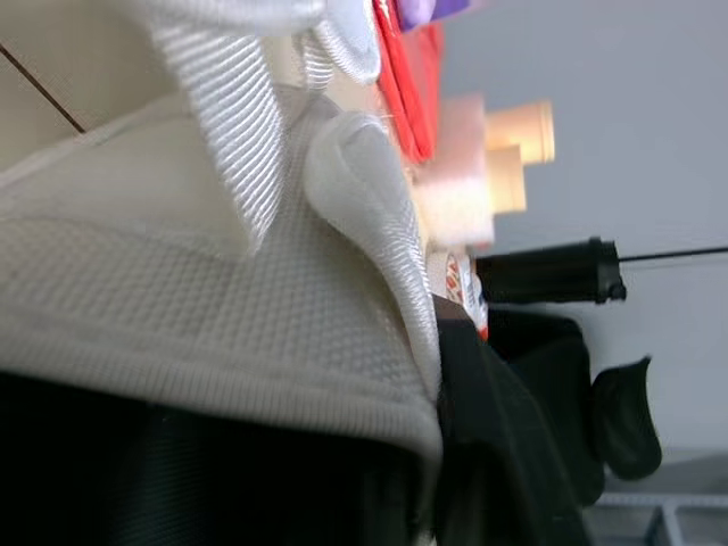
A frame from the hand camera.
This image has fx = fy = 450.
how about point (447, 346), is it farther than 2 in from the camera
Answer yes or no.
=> Yes.
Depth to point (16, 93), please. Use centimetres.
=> ~9.1 cm.
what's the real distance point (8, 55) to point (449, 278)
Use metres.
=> ~0.404 m.
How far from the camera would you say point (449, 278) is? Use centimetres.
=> ~45.9 cm.
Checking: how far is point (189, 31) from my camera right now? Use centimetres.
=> ~6.0 cm.
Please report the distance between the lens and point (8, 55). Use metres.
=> ~0.092 m.
